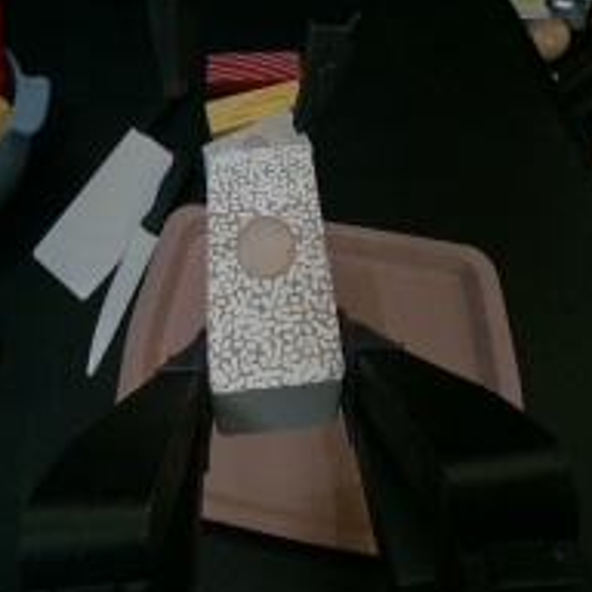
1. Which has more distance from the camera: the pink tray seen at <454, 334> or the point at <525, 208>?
That would be the point at <525, 208>.
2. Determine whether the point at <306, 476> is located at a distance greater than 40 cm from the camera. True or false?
false
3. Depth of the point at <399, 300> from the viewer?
38.2 cm, roughly.
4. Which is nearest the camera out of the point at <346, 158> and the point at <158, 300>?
The point at <158, 300> is nearer the lens.
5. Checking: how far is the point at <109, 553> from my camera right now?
6.9 cm.
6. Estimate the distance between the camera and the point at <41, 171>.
Roughly 42.2 cm.
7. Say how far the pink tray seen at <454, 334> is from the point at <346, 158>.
Around 15.5 cm.
